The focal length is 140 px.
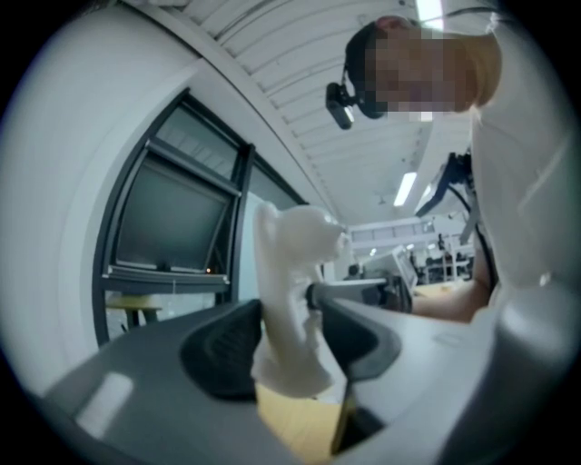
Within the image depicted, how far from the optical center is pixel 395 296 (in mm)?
123

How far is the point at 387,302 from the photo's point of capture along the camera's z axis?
0.126 m
